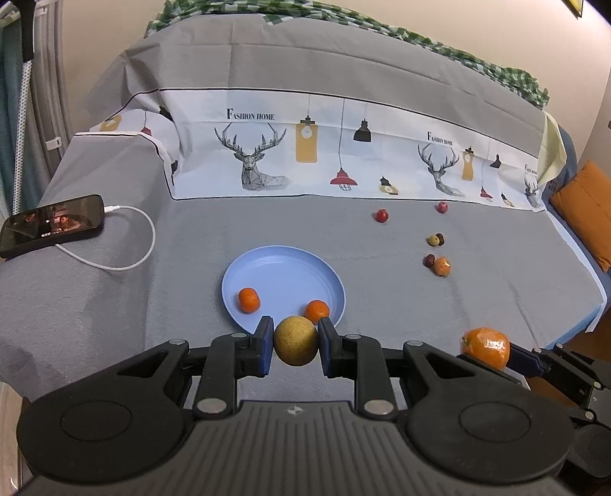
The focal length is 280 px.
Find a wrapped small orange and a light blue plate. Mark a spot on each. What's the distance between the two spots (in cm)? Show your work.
Wrapped small orange: pixel (442, 266), depth ≈ 54.3 cm
Light blue plate: pixel (282, 267), depth ≈ 49.5 cm
Offset in the image plane ≈ 33.0 cm
Depth offset = 54.3 − 49.5 = 4.8 cm
Distance = √(offset in the image plane² + depth offset²) = √(33.0² + 4.8²) = 33.3 cm
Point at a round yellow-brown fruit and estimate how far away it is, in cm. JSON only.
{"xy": [296, 341], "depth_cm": 12.6}
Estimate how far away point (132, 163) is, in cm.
41.1
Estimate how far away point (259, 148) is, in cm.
69.6
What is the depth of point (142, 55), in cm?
49.9
